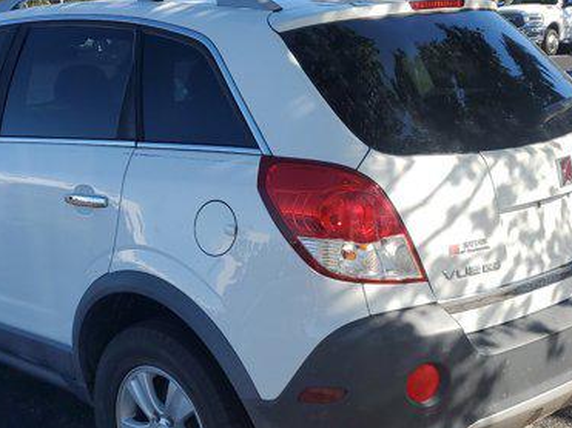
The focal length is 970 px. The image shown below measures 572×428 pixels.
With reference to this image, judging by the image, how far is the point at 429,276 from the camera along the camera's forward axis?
2879 mm

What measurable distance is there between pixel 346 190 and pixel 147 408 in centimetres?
109

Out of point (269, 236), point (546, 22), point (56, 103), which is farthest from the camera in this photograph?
point (546, 22)

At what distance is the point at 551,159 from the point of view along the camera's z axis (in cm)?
333

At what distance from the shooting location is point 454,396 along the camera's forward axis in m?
2.89

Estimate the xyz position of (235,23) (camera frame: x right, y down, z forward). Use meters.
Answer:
(-0.17, -0.64, 3.25)

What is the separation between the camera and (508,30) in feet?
12.8

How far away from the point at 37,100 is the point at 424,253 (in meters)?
1.80

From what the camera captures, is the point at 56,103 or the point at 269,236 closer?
the point at 269,236

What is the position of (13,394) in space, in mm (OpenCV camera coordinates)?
(-1303, 867, 4544)

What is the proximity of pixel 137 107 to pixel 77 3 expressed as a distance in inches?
30.7

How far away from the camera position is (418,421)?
9.42ft

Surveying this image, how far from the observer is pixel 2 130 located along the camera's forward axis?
3.92 meters

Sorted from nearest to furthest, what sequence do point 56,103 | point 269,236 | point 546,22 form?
point 269,236 < point 56,103 < point 546,22

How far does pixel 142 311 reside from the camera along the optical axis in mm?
3392

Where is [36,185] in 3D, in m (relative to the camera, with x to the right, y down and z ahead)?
(-0.94, -0.11, 3.61)

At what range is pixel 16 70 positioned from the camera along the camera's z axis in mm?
3972

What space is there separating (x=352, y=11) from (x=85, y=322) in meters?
1.44

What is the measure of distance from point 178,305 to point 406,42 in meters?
1.19

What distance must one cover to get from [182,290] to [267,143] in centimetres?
53

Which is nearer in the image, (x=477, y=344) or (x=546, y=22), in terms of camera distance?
(x=477, y=344)

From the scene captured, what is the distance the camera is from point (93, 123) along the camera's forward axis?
359cm
